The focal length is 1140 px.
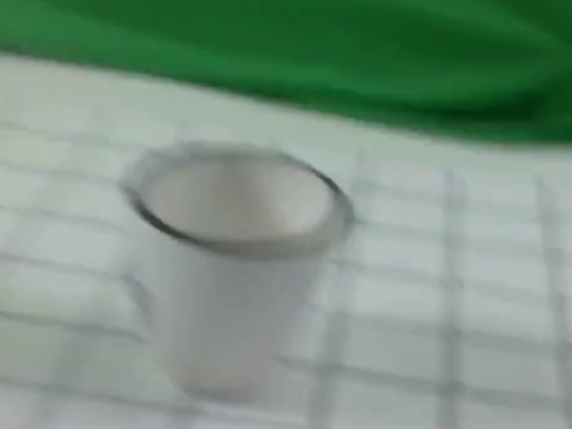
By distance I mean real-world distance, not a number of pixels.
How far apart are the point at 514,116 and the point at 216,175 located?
0.30 meters

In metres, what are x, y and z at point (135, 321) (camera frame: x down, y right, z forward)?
(0.043, -0.060, 0.453)

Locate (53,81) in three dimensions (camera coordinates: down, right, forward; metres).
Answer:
(-0.075, -0.131, 0.648)

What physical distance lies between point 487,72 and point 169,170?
0.993 feet

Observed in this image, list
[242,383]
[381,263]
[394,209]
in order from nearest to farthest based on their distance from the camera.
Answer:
1. [242,383]
2. [381,263]
3. [394,209]

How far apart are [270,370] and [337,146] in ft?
0.70

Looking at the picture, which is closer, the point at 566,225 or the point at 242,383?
the point at 242,383

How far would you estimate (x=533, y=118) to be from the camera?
0.67 m

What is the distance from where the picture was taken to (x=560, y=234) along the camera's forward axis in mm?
561

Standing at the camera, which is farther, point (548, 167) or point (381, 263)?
point (548, 167)

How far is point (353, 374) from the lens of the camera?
43.9 centimetres

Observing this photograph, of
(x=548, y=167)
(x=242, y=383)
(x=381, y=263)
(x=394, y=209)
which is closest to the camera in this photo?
(x=242, y=383)

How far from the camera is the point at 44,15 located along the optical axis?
2.191ft

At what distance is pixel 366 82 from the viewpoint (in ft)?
2.18

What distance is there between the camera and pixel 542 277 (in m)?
0.52

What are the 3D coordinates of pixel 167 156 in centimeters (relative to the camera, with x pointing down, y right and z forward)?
(-2.1, -4.3, 41.5)

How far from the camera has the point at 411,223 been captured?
0.55 metres

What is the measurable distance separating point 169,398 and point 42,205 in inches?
5.92

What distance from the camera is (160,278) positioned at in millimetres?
377

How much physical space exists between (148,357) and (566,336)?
177 millimetres

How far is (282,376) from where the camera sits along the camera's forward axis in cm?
43.4

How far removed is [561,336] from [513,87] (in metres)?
0.22

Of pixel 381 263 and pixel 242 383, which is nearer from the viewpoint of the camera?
pixel 242 383
